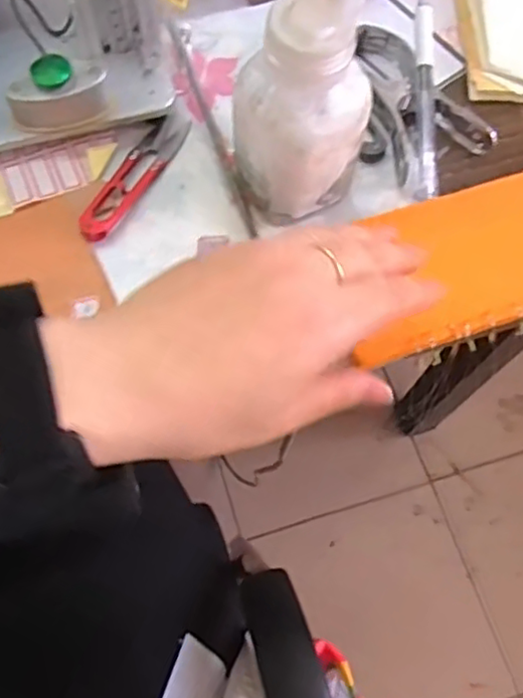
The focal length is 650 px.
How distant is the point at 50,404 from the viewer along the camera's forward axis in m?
0.212

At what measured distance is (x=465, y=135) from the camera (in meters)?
0.403

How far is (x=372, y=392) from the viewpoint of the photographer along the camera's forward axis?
0.281 metres

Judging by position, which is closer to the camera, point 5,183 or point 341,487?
point 5,183

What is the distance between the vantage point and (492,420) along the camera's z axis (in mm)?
1030

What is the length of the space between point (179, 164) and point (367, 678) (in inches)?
31.50

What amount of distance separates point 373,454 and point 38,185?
0.750 meters

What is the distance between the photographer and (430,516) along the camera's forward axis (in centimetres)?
98.9

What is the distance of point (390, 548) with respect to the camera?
3.205 feet

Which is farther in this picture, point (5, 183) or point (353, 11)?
point (5, 183)

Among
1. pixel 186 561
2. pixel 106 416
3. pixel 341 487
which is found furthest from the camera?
pixel 341 487

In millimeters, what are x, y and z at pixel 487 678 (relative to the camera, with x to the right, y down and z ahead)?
(310, 453, 909)

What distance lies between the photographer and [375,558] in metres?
0.973

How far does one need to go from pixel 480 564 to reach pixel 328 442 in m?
0.280

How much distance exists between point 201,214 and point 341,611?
74.2 centimetres

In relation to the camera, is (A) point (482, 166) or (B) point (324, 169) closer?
(B) point (324, 169)

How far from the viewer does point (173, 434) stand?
0.767 feet

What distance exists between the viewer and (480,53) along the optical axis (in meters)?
0.416

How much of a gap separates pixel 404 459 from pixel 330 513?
0.474 ft

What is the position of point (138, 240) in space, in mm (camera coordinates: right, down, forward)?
(-73, -64, 377)

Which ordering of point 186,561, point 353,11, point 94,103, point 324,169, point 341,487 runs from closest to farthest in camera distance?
point 353,11
point 324,169
point 94,103
point 186,561
point 341,487

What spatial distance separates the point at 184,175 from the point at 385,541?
0.743m

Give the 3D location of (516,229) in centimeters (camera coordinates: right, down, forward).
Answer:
(14.4, -6.7, 36.9)
